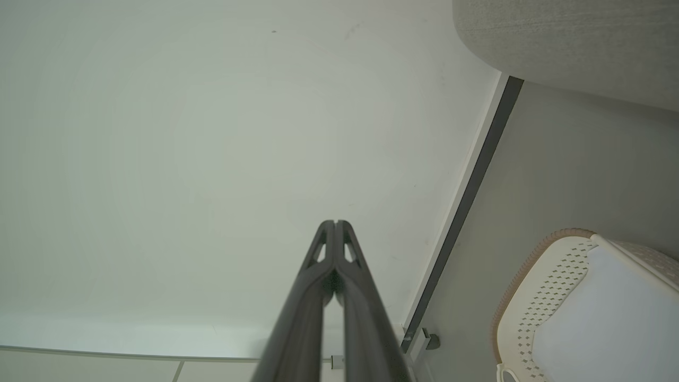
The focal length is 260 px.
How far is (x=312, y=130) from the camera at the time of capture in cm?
64.7

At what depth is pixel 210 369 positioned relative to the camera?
2.664ft

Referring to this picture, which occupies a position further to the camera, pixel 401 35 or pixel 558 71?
pixel 401 35

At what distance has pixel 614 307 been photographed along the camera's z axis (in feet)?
1.165

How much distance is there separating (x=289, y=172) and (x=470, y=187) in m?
0.521

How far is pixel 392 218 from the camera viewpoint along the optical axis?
808 millimetres

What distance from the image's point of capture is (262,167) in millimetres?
691

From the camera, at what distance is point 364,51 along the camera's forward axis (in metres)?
0.561

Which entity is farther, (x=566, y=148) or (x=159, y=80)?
(x=159, y=80)

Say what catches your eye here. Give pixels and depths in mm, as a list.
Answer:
- basket [551,286]: 436 mm

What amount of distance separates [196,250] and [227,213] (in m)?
0.183

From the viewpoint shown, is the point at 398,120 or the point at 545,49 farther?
the point at 398,120

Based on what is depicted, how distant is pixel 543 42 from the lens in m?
0.217

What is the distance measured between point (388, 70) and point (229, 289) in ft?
2.782

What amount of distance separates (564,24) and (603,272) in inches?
15.00

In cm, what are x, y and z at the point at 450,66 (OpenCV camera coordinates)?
(25.8, -33.6, 58.7)

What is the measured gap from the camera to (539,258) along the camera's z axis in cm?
40.7

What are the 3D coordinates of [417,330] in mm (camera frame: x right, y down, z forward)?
(337, 500, 1095)
